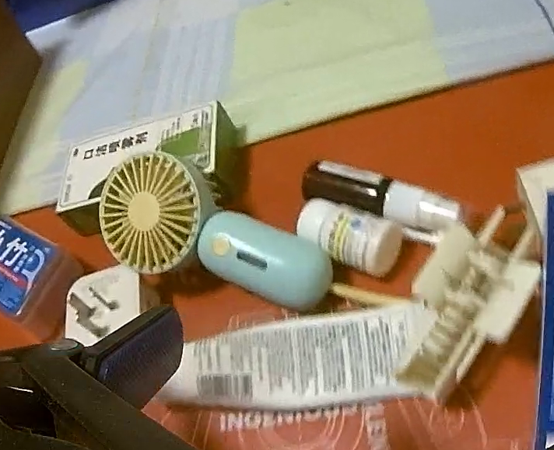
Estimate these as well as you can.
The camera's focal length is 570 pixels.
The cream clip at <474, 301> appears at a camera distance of 21 cm.
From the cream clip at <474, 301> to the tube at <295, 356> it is 9 cm.
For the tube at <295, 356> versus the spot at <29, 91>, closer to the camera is the tube at <295, 356>.
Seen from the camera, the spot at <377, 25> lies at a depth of 38 cm.
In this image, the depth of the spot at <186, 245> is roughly 29 cm.
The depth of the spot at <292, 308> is 28 cm.
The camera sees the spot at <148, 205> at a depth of 30 cm.
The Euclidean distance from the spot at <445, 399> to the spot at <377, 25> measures 26 cm.
